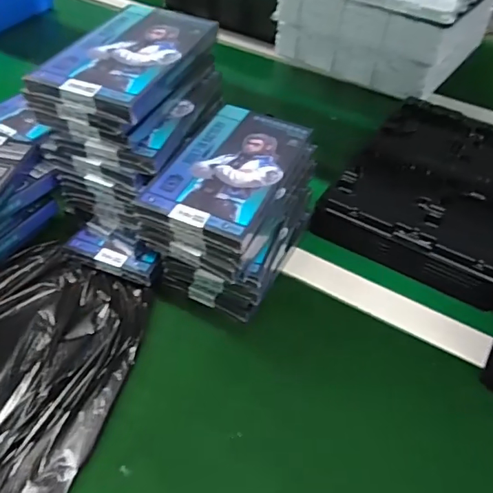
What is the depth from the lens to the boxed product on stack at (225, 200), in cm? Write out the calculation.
Edges: (256, 114), (158, 248)
True size across the line of sight ~ 14.7 cm
Size in pixels = sqrt((256 - 158)**2 + (248 - 114)**2) = 166 px
Focal length ~ 490 px
Depth = focal length * true size / size in pixels = 490 * 14.7 / 166 = 43.4 cm
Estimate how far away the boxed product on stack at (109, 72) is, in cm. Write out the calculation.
Edges: (25, 90), (216, 23)
True size across the line of sight ~ 18.0 cm
Size in pixels = sqrt((216 - 25)**2 + (90 - 23)**2) = 202 px
Depth = focal length * true size / size in pixels = 490 * 18.0 / 202 = 43.7 cm
